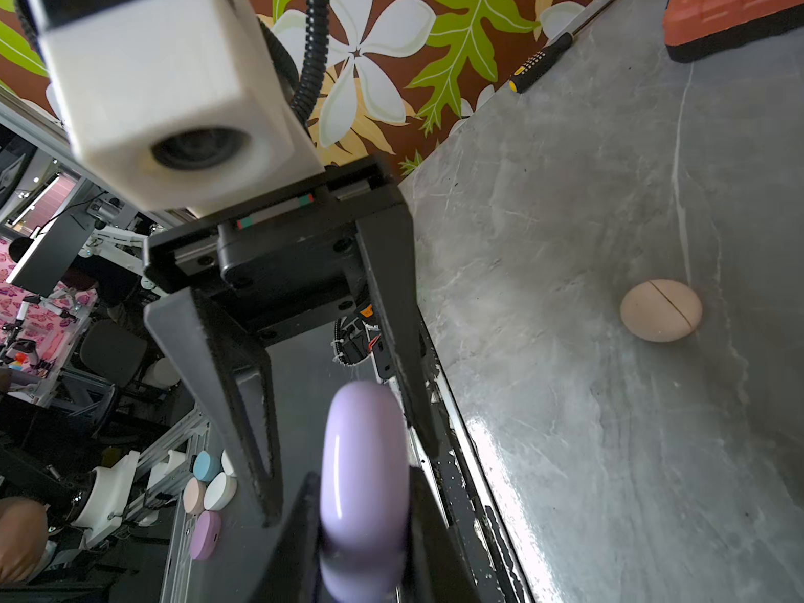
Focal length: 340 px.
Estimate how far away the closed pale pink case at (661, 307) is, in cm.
26.0
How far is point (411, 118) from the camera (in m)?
0.65
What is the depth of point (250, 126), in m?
0.08
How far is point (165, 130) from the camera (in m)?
0.07
